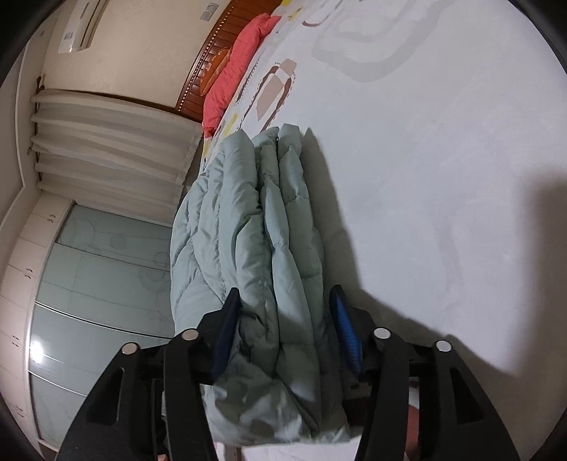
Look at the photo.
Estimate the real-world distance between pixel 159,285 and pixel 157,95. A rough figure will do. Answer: 6 ft
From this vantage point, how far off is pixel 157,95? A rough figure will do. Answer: 4 ft
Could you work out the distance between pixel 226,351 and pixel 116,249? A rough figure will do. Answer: 8 ft
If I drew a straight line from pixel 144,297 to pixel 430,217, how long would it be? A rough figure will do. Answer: 8 ft
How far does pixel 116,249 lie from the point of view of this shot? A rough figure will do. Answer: 6 ft
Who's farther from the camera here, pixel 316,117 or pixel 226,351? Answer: pixel 316,117
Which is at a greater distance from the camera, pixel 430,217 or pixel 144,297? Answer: pixel 144,297
